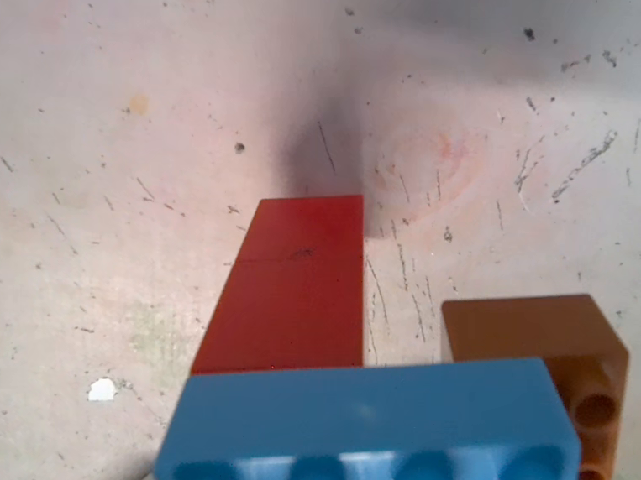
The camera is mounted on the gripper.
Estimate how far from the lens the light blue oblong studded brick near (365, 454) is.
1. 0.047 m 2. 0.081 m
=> 2
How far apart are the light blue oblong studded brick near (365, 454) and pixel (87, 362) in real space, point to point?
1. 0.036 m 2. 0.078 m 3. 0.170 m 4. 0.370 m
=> 3
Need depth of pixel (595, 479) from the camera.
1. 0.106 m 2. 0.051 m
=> 1
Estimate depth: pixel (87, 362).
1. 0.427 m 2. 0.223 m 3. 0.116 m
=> 2
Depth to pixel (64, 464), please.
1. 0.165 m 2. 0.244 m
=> 2
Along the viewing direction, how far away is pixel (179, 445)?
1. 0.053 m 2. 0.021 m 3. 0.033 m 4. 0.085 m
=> 4
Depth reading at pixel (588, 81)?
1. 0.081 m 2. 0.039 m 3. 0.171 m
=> 3
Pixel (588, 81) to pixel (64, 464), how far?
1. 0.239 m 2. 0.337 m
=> 1
